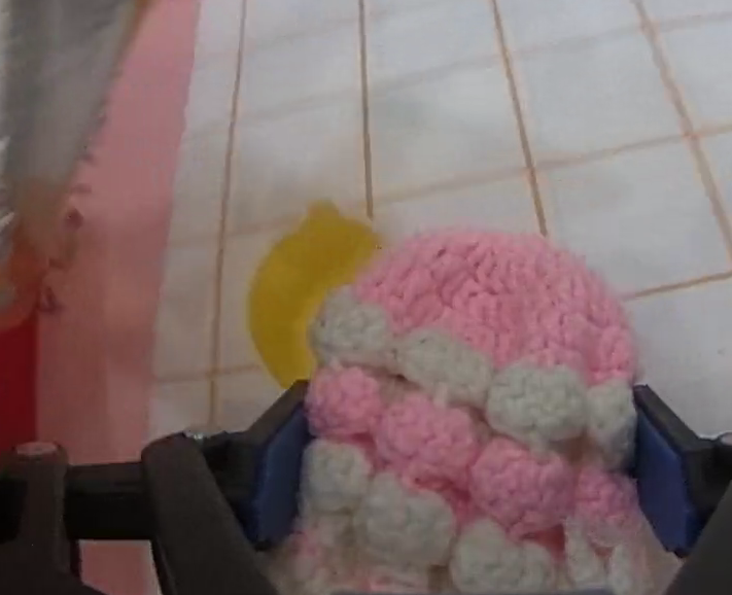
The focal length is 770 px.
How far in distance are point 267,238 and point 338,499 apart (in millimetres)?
133

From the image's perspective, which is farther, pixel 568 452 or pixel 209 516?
pixel 568 452

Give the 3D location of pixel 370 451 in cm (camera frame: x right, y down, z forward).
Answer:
(0.0, 2.2, 11.1)

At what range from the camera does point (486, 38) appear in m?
0.241

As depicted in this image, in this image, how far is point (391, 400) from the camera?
0.364 feet

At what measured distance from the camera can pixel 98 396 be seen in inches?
8.70

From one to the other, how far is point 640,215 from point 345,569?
133 millimetres

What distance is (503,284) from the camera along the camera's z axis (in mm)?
114

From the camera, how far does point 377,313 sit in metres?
0.115

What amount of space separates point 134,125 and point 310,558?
20.9 cm

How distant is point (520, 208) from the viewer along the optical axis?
20.8 cm

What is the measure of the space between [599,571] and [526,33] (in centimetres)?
18.7

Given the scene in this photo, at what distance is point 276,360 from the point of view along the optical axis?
209 millimetres

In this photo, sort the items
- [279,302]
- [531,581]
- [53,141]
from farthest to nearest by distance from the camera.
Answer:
[279,302], [53,141], [531,581]

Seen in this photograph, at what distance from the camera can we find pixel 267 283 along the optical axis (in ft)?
0.728

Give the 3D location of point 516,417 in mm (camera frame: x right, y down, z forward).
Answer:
(20, 16, 103)

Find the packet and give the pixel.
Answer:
(14, 61)

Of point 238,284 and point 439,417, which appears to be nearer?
point 439,417
